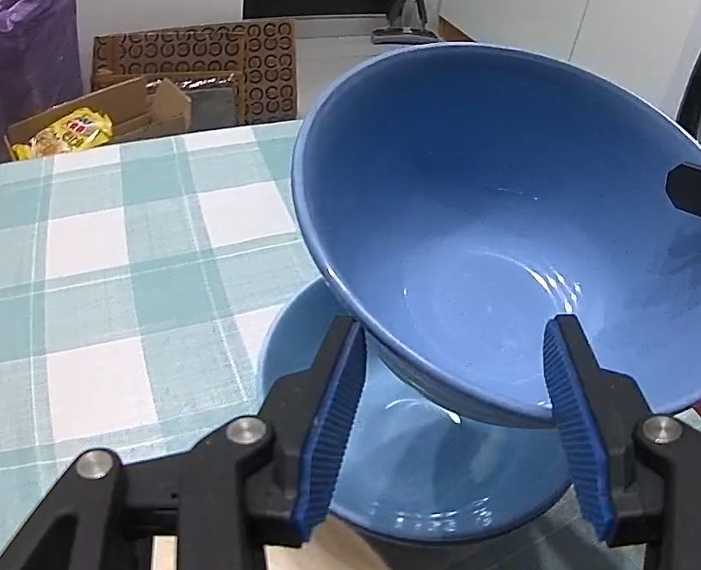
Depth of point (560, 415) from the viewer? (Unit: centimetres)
Approximately 10.1 centimetres.
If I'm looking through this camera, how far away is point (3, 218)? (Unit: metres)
Approximately 0.426 metres.
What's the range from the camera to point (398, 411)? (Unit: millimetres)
Approximately 316 millimetres.
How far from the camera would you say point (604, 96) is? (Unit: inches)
Approximately 8.0 inches.
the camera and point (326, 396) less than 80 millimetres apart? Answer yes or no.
No.
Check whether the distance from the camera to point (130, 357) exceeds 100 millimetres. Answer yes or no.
Yes.
